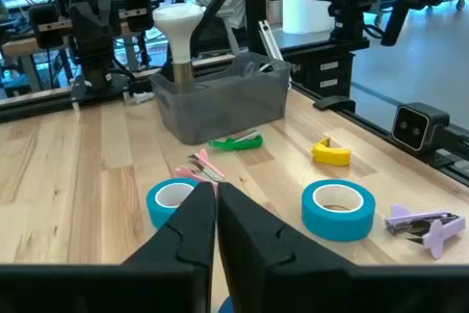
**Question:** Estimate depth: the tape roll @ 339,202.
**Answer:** 314 mm

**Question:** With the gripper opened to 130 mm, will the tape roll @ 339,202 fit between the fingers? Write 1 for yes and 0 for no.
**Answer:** 1

